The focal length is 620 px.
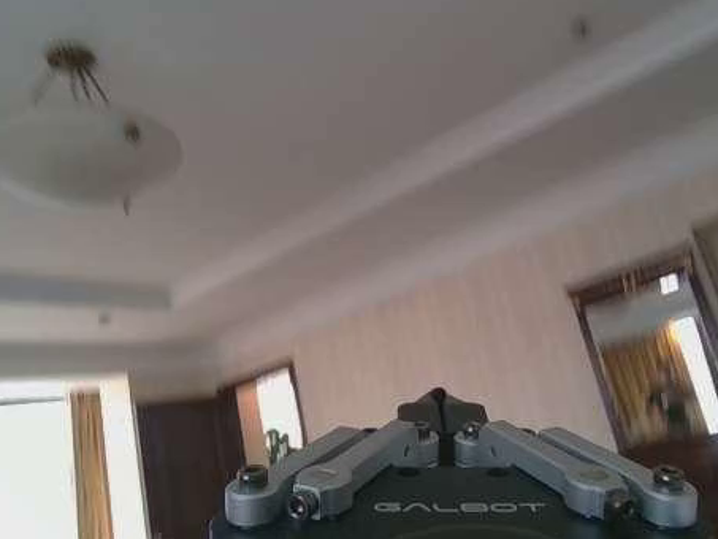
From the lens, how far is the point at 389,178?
3285mm

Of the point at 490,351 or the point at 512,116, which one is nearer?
the point at 512,116

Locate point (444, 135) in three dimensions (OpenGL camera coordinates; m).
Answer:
(0.421, 0.654, -3.010)

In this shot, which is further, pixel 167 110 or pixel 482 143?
pixel 482 143

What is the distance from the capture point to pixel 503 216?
3.86 metres

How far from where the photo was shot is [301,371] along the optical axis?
4915 millimetres

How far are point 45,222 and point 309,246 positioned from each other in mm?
1391

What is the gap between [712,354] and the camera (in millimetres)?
3075

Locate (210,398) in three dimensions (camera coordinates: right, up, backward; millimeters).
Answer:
(-1251, -1097, -5362)

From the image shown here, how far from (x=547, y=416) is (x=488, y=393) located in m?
0.41

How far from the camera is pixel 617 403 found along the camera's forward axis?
3353 mm

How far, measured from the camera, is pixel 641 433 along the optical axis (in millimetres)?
3261

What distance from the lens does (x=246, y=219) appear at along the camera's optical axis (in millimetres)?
3480

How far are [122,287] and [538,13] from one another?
10.026ft

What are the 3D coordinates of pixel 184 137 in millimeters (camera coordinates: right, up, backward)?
(-705, 540, -2589)

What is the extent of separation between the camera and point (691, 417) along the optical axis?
311.3 centimetres

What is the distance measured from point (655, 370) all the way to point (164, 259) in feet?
9.48

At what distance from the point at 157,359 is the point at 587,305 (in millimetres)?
3508

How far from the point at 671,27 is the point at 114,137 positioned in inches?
84.88

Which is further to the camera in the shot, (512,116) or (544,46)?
(512,116)

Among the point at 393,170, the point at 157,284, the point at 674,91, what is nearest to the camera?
the point at 674,91

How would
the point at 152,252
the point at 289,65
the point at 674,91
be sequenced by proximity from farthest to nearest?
1. the point at 152,252
2. the point at 674,91
3. the point at 289,65

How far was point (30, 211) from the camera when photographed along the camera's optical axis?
2912mm
